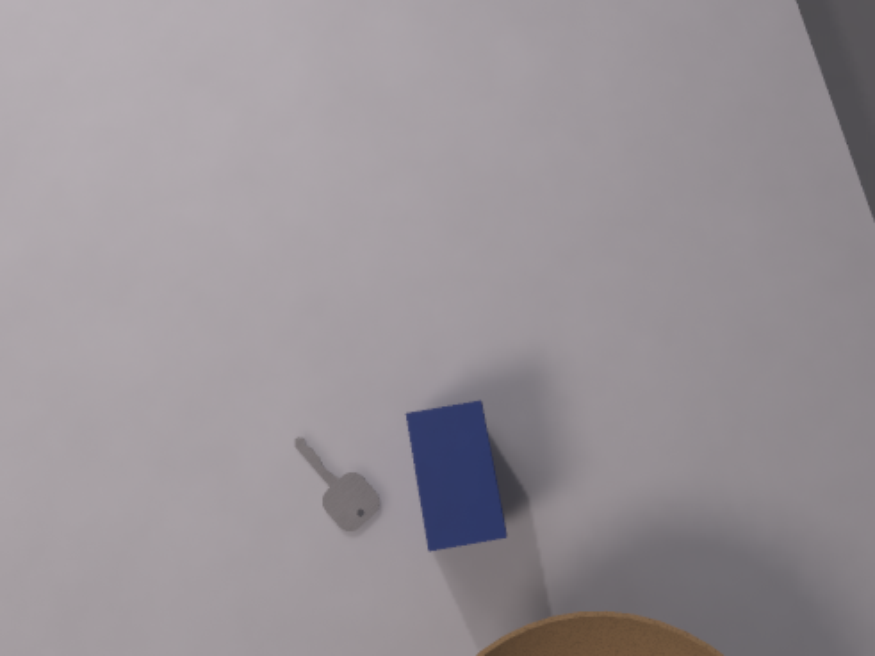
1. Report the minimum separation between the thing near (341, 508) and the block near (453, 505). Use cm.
about 2.2 cm
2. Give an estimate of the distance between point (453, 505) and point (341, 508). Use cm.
about 7.7 cm
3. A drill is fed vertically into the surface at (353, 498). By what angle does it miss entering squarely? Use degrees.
about 0°
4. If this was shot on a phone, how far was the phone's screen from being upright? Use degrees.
about 79°
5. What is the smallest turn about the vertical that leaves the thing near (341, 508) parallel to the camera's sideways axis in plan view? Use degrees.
about 47°
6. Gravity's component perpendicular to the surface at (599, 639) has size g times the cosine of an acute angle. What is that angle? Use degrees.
about 56°
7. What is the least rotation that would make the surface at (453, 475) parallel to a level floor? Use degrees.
about 0°
